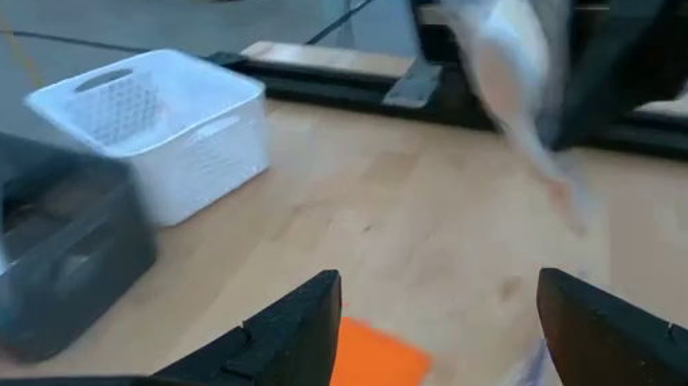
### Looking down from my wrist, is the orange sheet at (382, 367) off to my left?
yes

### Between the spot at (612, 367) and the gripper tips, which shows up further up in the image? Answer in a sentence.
The gripper tips are further up in the image.

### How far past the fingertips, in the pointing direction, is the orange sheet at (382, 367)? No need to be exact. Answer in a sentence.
Ignoring sideways offset, the orange sheet at (382, 367) is ahead of the fingertips along the gripper's axis by 13 centimetres.

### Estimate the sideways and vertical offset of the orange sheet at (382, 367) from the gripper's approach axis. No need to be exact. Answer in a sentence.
Aligning the claw with the orange sheet at (382, 367) in the gripper's own frame takes 2 centimetres left and 14 centimetres down.

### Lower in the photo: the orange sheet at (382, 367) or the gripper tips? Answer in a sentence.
The orange sheet at (382, 367) is lower in the photo.

